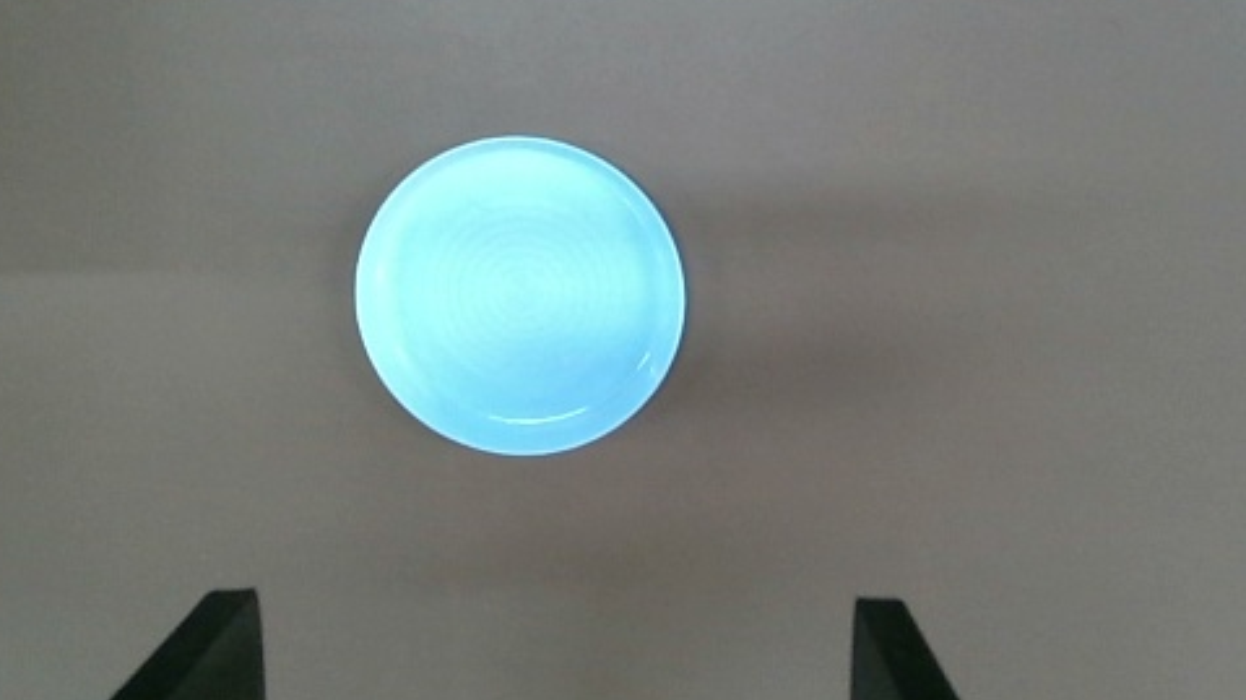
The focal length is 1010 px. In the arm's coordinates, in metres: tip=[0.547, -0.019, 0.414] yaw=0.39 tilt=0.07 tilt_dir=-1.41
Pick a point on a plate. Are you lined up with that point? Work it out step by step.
Plate: pixel (518, 277)
Spot straight below the gripper: (619, 222)
Gap right in the image ≈ -0.058 m
Gap up in the image ≈ -0.031 m
Image right, in the arm's axes = (cos(yaw), sin(yaw)) = (cos(0.39), sin(0.39)) = (0.925, 0.380)
Image up, in the arm's axes = (-sin(yaw), cos(yaw)) = (-0.380, 0.925)
Move = gap right · image right + gap up · image up = -0.058 · (0.925, 0.380) + (-0.031) · (-0.380, 0.925) = (-0.042, -0.051) m
Goal = tip + move = (0.547, -0.019) + (-0.042, -0.051) = (0.505, -0.070) m
Length of the move = √((-0.042)² + (-0.051)²) = 0.066 m
Lined up (within 0.02 m)? 0.066 ≥ 0.02, so no
